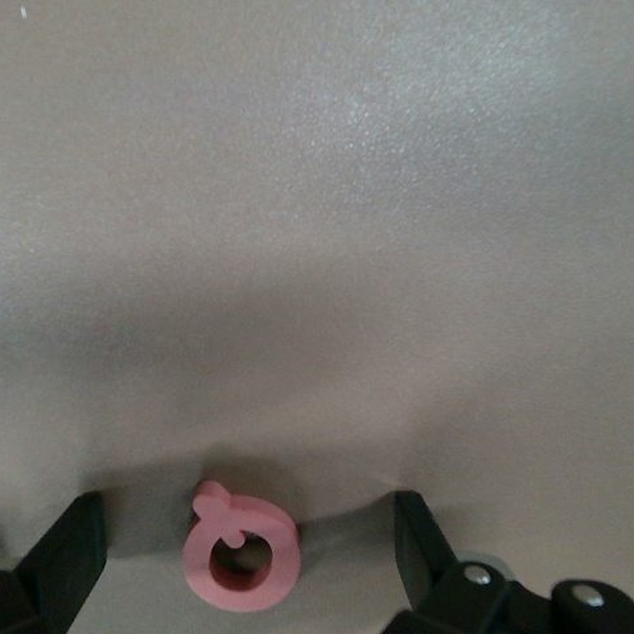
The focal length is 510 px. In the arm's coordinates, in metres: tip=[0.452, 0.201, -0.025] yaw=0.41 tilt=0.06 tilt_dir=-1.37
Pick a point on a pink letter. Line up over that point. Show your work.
Pink letter: pixel (243, 562)
Where the gripper would land: (250, 505)
Error right in the picture ≈ -0.001 m
Error up in the picture ≈ -0.007 m
Picture right, in the arm's axes = (cos(yaw), sin(yaw)) = (cos(0.41), sin(0.41)) = (0.917, 0.399)
Picture up, in the arm's axes = (-sin(yaw), cos(yaw)) = (-0.399, 0.917)
Move = error right * picture right + error up * picture up = -0.001 * (0.917, 0.399) + (-0.007) * (-0.399, 0.917) = (0.002, -0.007) m
Goal = tip + move = (0.452, 0.201) + (0.002, -0.007) = (0.454, 0.194) m
Length of the move = sqrt(0.002^2 + (-0.007)^2) = 0.007 m
Already lined up (within 0.02 m)? 0.007 < 0.02, so yes
